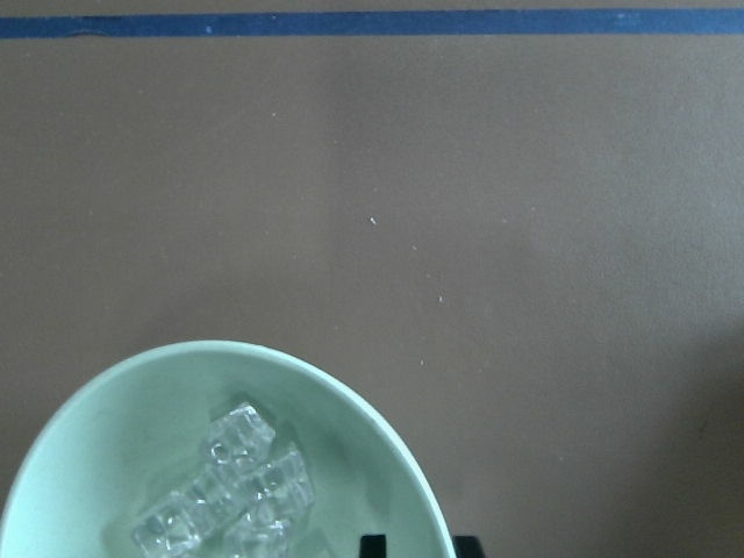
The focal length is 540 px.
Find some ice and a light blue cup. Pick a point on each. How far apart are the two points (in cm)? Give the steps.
Ice: pixel (238, 438), depth ≈ 19.4 cm
Light blue cup: pixel (120, 442), depth ≈ 19.1 cm
Gap in the image plane ≈ 4.1 cm
Depth gap = 19.4 − 19.1 = 0.3 cm
Total distance = √(gap in the image plane² + depth gap²) = √(4.1² + 0.3²) = 4.1 cm
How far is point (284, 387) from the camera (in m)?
0.20
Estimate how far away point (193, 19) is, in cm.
22.7
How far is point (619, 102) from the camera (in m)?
0.20
